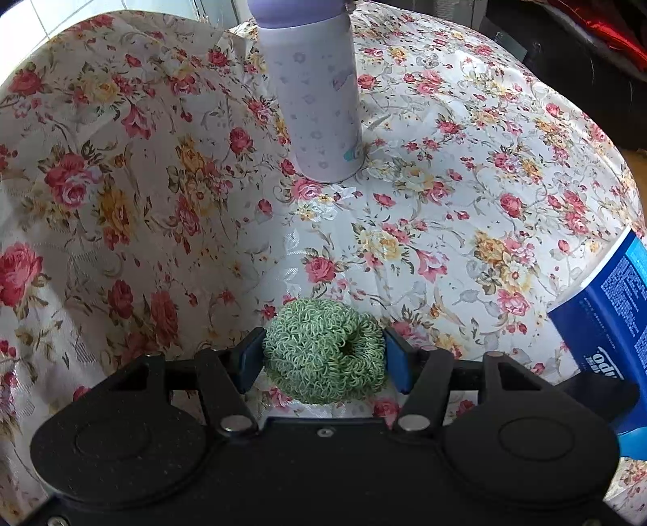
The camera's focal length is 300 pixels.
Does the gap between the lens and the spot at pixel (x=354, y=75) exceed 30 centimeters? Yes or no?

No.

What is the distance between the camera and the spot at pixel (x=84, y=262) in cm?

The scene depth at the spot at pixel (x=84, y=262) is 9.5 centimeters.

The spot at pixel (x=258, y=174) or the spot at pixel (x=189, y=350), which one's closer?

In this photo, of the spot at pixel (x=189, y=350) and the spot at pixel (x=258, y=174), the one closer to the camera is the spot at pixel (x=189, y=350).

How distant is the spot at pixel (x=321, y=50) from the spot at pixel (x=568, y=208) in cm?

The estimated distance from the spot at pixel (x=321, y=50) to the spot at pixel (x=568, y=208) is 24.6 centimeters.

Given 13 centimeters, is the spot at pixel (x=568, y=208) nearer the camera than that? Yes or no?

No.

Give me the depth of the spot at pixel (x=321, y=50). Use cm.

The camera is separated from the spot at pixel (x=321, y=50) by 14.4 centimeters.

